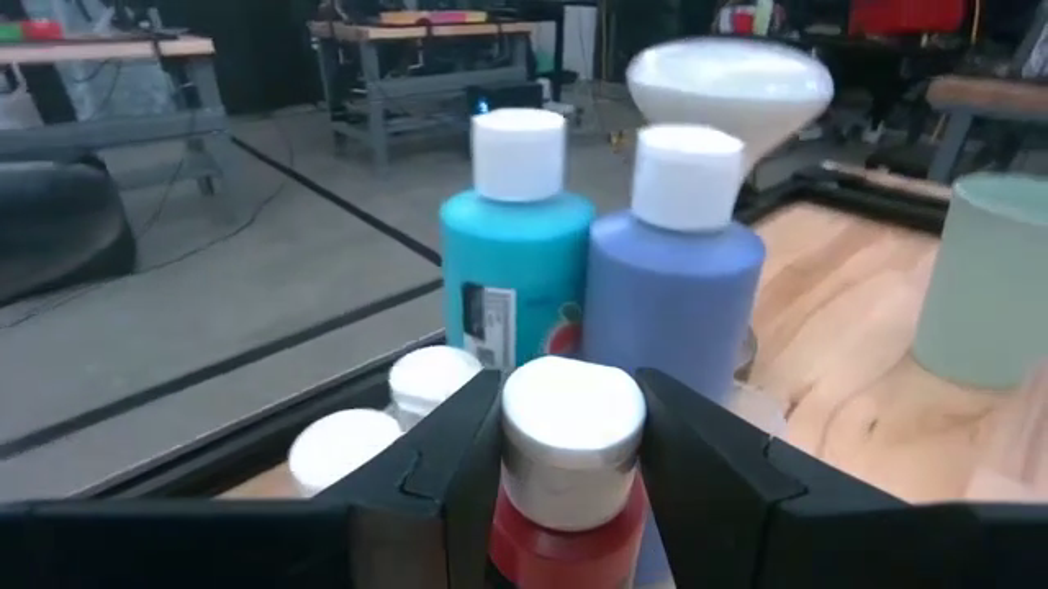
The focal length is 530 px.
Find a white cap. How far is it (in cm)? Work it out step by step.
Position in the image: (518, 133)
Opposite edges: (472, 154), (565, 154)
Size in the image = 565 - 472 = 93 px
Real size ≈ 2.7 cm
Depth = focal length * real size / size in the image = 530 * 2.7 / 93 = 15.4 cm
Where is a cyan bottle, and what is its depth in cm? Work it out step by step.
Position in the image: (514, 221)
Opposite edges: (442, 240), (587, 240)
Size in the image = 587 - 442 = 145 px
Real size ≈ 4.3 cm
Depth = focal length * real size / size in the image = 530 * 4.3 / 145 = 15.7 cm
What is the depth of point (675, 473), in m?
0.082
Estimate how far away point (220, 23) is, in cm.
349.2
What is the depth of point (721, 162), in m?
0.127
